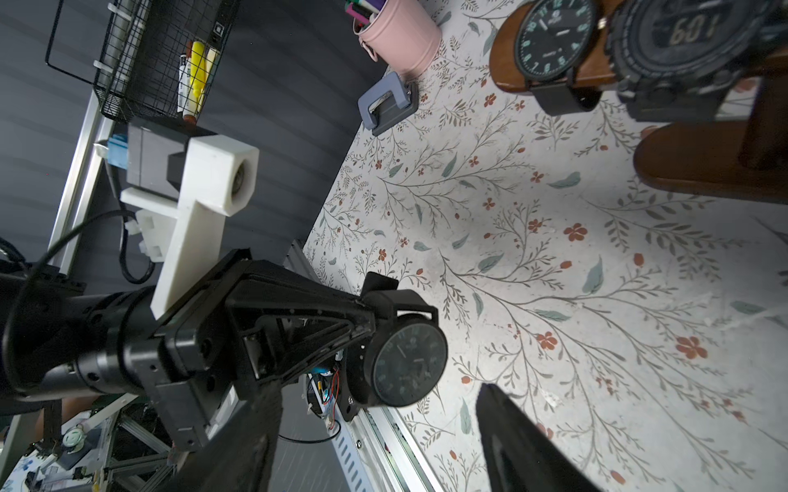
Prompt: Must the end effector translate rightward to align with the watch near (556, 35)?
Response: yes

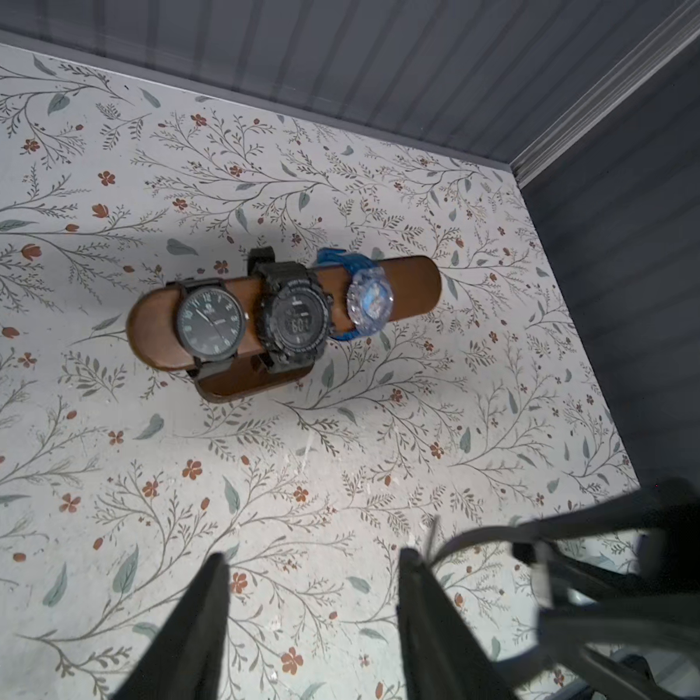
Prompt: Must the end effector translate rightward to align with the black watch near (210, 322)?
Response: no

